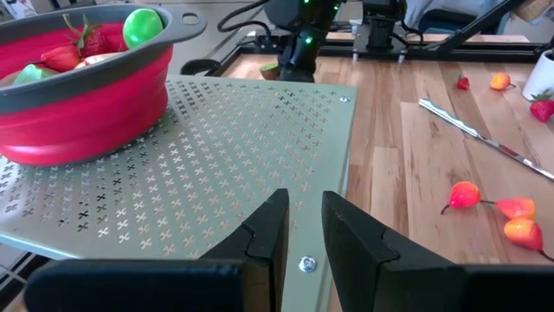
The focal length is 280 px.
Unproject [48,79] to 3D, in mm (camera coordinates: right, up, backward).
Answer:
(-127, 43, -153)

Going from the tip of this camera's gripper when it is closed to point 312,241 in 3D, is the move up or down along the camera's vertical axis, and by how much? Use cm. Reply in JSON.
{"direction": "down", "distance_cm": 2.7}

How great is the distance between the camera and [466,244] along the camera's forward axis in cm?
30.8

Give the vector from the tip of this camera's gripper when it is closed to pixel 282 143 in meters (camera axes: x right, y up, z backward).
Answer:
(-0.007, 0.031, -0.115)

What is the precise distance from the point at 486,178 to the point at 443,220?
106 mm

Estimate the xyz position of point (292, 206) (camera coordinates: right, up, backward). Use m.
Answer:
(0.008, -0.030, -0.176)

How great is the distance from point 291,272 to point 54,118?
169 millimetres

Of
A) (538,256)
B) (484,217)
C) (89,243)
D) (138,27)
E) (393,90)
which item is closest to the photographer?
(89,243)

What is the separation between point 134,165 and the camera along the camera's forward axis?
0.22 m

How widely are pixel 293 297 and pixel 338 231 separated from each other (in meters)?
0.07

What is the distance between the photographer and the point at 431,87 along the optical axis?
56.9 centimetres

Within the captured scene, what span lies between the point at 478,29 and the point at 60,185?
0.78 metres

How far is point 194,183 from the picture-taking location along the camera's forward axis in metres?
0.20

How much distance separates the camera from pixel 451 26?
1711 millimetres

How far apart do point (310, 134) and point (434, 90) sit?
44.8 cm

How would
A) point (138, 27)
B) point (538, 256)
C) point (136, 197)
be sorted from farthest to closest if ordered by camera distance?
point (538, 256), point (138, 27), point (136, 197)

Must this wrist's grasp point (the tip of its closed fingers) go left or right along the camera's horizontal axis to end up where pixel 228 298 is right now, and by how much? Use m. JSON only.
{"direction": "left", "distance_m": 0.016}

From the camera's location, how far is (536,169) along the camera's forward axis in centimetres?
37.7

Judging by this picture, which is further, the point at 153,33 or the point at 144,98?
the point at 153,33

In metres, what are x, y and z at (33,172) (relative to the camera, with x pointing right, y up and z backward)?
(-0.192, -0.011, -0.217)

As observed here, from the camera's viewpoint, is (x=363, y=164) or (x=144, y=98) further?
(x=363, y=164)

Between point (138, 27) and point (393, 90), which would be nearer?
point (138, 27)

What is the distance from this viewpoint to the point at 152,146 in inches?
9.16

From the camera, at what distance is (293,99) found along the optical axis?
0.900 feet

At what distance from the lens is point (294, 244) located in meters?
0.15

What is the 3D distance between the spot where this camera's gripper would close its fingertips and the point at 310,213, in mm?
64

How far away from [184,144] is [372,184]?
0.26 m
